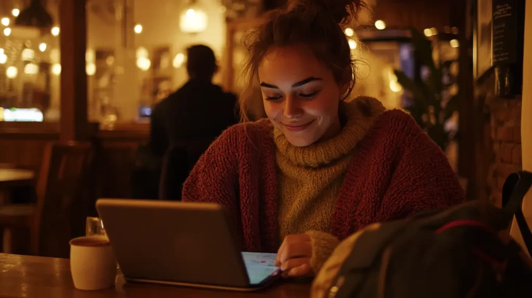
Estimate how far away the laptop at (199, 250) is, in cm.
82.2
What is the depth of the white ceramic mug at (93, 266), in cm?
86.2
